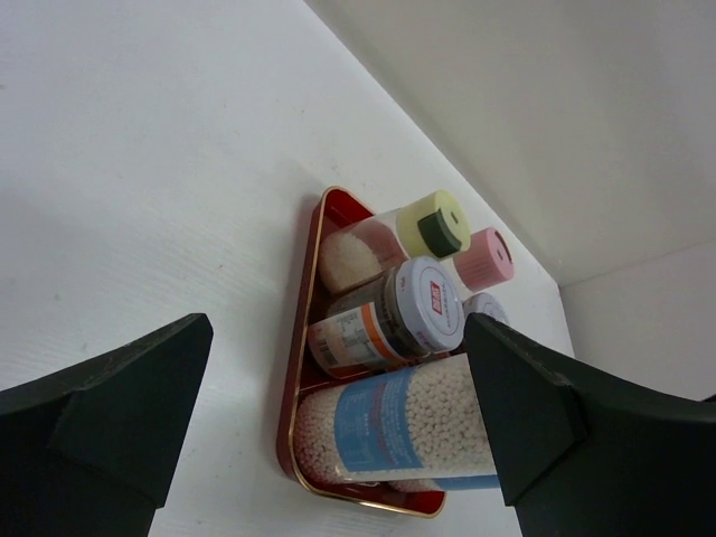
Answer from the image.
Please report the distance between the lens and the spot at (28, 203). approx. 205 mm
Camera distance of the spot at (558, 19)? approx. 514 mm
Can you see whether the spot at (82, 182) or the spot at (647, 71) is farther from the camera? the spot at (647, 71)
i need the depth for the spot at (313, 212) approx. 361 mm
